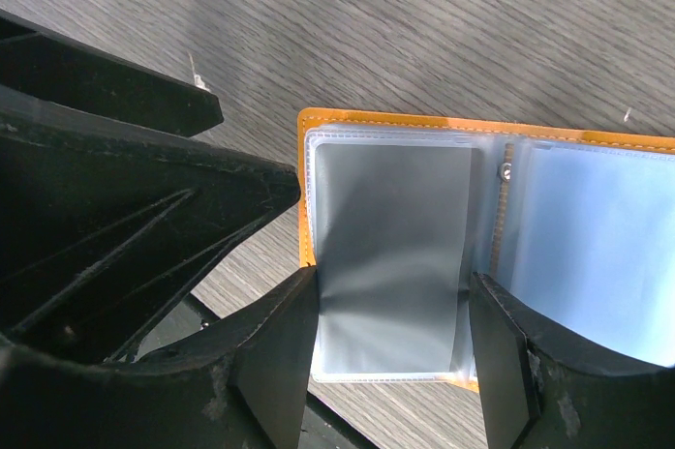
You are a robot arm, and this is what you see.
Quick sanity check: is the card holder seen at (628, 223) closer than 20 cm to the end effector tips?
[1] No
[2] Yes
2

